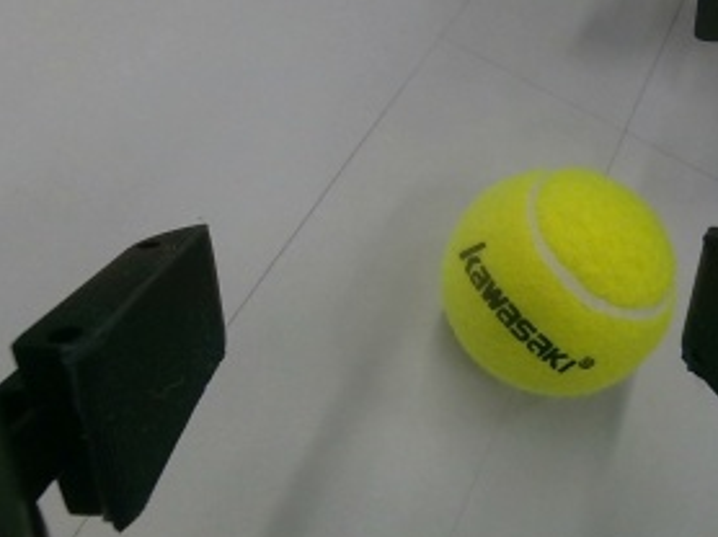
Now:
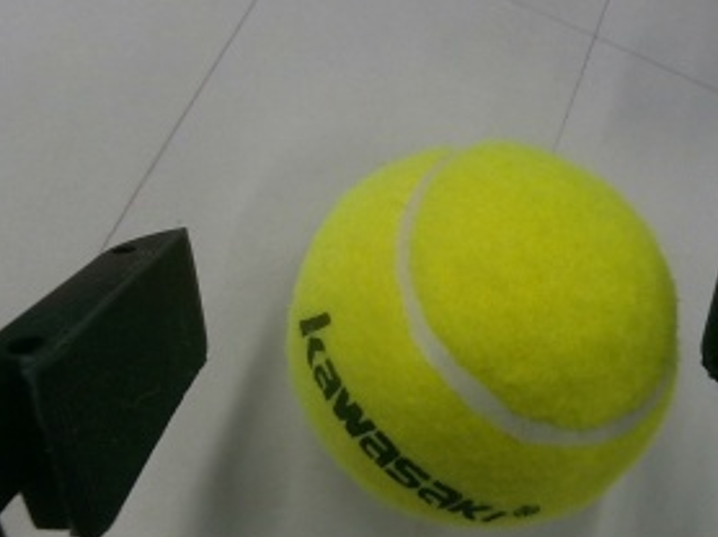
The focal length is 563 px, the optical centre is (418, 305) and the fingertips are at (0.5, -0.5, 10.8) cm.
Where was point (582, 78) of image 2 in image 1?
[614, 159]
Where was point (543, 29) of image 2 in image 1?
[590, 124]
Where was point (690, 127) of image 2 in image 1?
[692, 197]
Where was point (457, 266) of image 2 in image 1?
[561, 216]
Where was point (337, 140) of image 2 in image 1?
[453, 178]
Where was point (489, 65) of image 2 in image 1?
[553, 144]
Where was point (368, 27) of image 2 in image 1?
[474, 113]
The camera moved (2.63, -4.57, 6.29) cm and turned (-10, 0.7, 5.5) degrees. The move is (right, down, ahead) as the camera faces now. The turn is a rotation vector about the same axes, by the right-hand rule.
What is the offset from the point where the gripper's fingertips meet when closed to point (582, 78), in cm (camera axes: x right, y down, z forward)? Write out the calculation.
In image 1: (614, 159)
Lens distortion: small
Without the rotation = (614, 159) rotated by (10, -0.7, -5.5) degrees = (598, 29)
Parallax in y = 29 − 78 = -49 px
Pixels from centre = 29 − 305 = -276 px
Depth = (focal length × move down − pixels from centre × move ahead) ÷ parallax = (563 × (-4.57) − (-276) × 6.29) ÷ (-49) = (-2572.91 − (-1736.04)) ÷ (-49) = -836.87 ÷ (-49) = 17.1 cm
Right of the camera = (x − centre x) × depth ÷ focal length = (582 − 418) × 17.1 ÷ 563 = 5.0 cm
Down from the camera = (y − centre y) × depth ÷ focal length = (78 − 305) × 17.1 ÷ 563 = -6.9 cm
Offset = (right, down, depth) − fingertips = (5.0, -6.9, 17.1) − (0.5, -0.5, 10.8) = (4.5, -6.4, 6.3) cm
Between the fingers? no
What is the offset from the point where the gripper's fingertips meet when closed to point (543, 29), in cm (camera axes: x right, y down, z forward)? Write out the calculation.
In image 1: (590, 124)
Lens distortion: small
Without the rotation = (590, 124) rotated by (10, -0.7, -5.5) degrees = (571, -8)
Parallax in y = -8 − 29 = -37 px
Pixels from centre = -8 − 305 = -313 px
Depth = (focal length × move down − pixels from centre × move ahead) ÷ parallax = (563 × (-4.57) − (-313) × 6.29) ÷ (-37) = (-2572.91 − (-1968.77)) ÷ (-37) = -604.14 ÷ (-37) = 16.3 cm
Right of the camera = (x − centre x) × depth ÷ focal length = (543 − 418) × 16.3 ÷ 563 = 3.6 cm
Down from the camera = (y − centre y) × depth ÷ focal length = (29 − 305) × 16.3 ÷ 563 = -8.0 cm
Offset = (right, down, depth) − fingertips = (3.6, -8.0, 16.3) − (0.5, -0.5, 10.8) = (3.1, -7.5, 5.5) cm
Between the fingers? no
